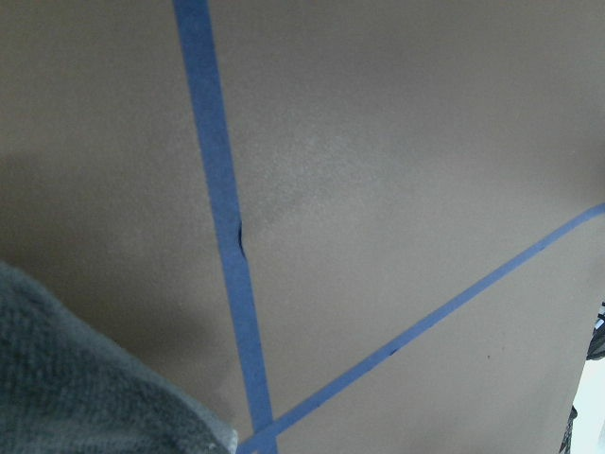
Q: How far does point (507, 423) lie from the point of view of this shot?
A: 39.3 centimetres
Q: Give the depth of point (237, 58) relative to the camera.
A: 13.4 centimetres
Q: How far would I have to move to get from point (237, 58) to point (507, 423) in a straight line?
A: 40.0 centimetres
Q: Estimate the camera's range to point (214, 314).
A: 15.9 centimetres
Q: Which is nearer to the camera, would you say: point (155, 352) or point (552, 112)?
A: point (155, 352)
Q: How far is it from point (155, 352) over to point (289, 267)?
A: 5.8 centimetres
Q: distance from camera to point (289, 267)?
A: 17.5 centimetres
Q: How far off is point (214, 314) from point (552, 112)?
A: 23.3 centimetres
